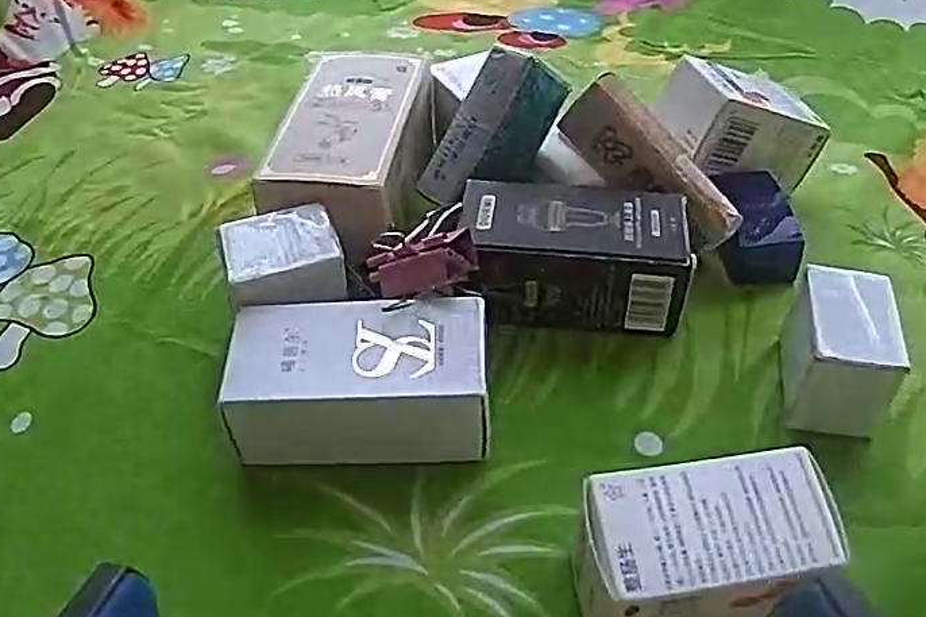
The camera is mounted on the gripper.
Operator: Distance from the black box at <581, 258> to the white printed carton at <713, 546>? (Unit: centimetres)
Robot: Somewhere around 11.7 centimetres.
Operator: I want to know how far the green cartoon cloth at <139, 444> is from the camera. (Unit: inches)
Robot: It's about 11.0 inches away.
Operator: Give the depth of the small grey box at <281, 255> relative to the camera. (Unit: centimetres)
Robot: Estimated at 27.9 centimetres.
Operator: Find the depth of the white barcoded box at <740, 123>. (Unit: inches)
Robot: 12.9 inches from the camera.
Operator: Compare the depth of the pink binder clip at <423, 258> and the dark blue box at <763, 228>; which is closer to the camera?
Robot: The pink binder clip sits closer.
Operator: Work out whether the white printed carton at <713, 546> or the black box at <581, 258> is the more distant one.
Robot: The more distant is the black box.
